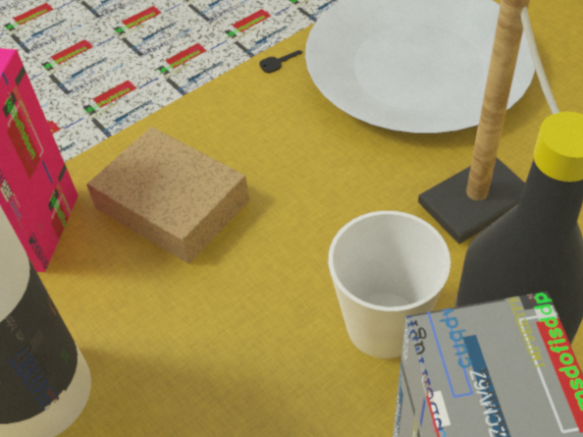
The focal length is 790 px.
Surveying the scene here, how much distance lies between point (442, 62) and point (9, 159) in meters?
0.456

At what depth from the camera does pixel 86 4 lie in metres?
2.103

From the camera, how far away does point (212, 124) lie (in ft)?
2.652

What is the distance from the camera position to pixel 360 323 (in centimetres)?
58.8

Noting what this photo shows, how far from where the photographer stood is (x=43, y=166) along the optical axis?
0.682m

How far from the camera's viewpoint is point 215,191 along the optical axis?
0.704 metres

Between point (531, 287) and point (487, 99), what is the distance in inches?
9.28

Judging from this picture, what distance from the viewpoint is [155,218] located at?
689 millimetres

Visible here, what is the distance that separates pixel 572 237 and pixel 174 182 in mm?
397

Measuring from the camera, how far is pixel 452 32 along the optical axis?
0.871 meters

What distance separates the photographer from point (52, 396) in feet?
1.896

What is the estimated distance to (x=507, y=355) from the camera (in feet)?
0.920

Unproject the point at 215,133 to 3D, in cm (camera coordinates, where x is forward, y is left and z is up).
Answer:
(80.0, 7.7, 8.6)

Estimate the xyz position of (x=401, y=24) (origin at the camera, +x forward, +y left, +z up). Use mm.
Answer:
(884, -125, 220)

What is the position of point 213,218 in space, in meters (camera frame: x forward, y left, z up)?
(0.701, 0.069, 0.000)
